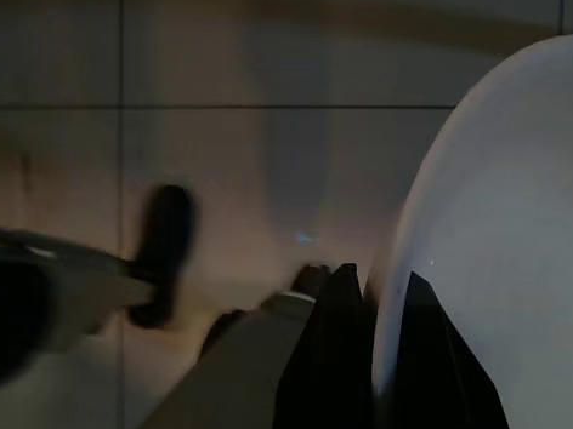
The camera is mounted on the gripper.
When you look at this picture and think about how far things are from the camera, which would you say is nearer, point x=550, y=98 or point x=341, y=289? Reply in plain English.
Answer:
Point x=341, y=289 is the nearer one.
Point to the white plate. It may not be in the frame, in which case answer unknown.
Answer:
x=562, y=290
Where along the depth axis is point x=526, y=133, counting from the camera? Reply in plain English.
Answer:
Roughly 113mm.
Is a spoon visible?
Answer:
No.
